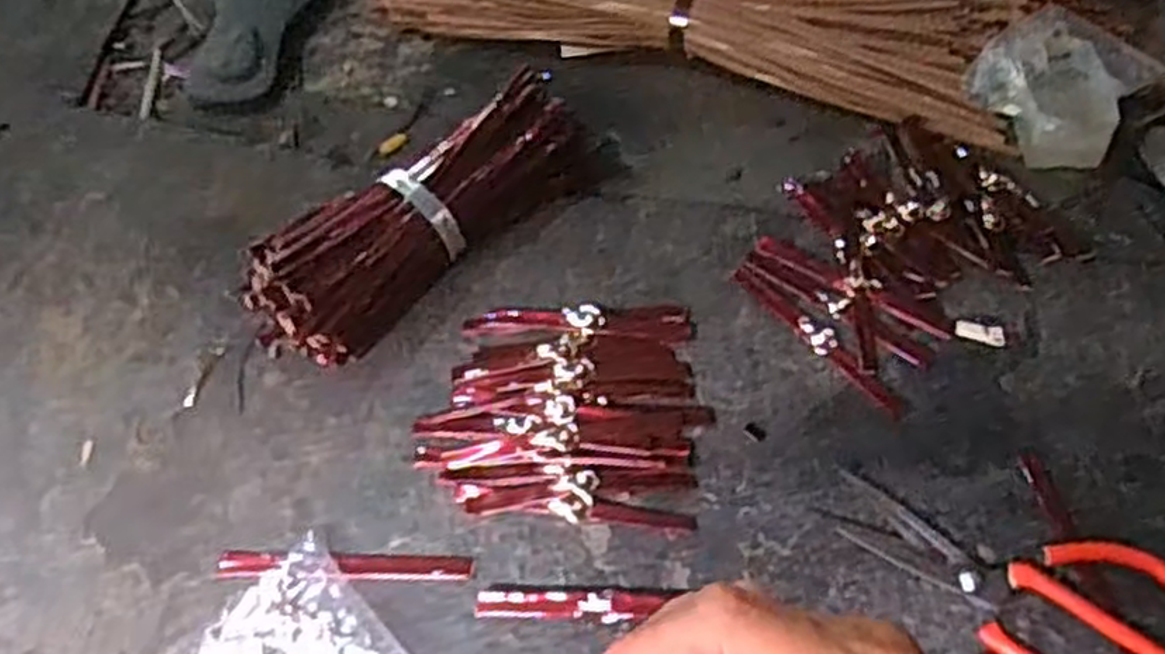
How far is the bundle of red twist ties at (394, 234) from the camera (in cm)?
70.6
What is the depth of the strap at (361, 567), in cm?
59.4
